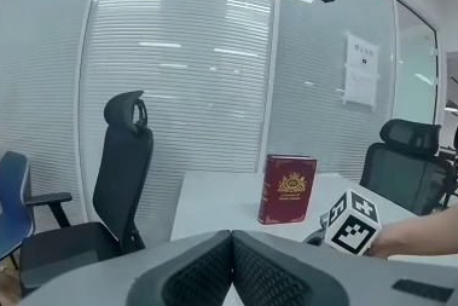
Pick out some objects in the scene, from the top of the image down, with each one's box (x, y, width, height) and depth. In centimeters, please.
white paper sheet: [343, 33, 35, 75]; 104.7 cm
black office chair: [19, 91, 134, 204]; 66.0 cm
dark red book: [259, 155, 58, 70]; 53.3 cm

